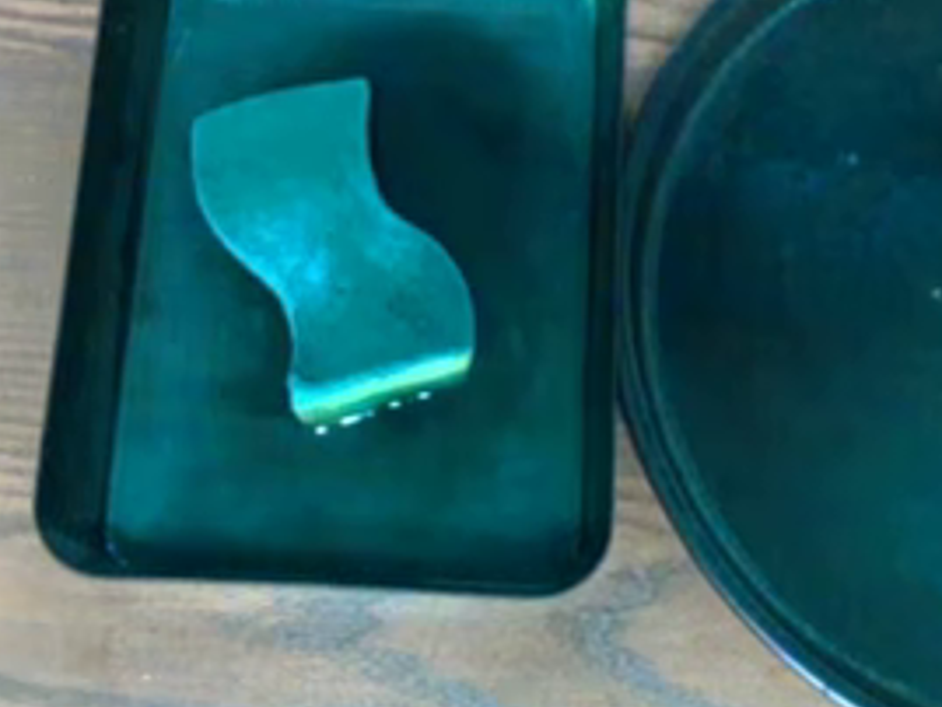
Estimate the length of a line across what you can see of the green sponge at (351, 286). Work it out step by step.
Actual size ≈ 12.0 cm
Opposite edges: (265, 95), (404, 401)
Size in the image = sqrt((404 - 265)^2 + (401 - 95)^2) = 336 px
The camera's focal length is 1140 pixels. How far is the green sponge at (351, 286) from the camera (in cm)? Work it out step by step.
Depth = focal length * actual size / size in the image = 1140 * 12.0 / 336 = 40.7 cm
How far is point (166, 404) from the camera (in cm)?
40.9
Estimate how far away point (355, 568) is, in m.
0.402
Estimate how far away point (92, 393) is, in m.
0.396
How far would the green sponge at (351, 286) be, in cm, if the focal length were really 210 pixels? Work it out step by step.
Depth = focal length * actual size / size in the image = 210 * 12.0 / 336 = 7.5 cm
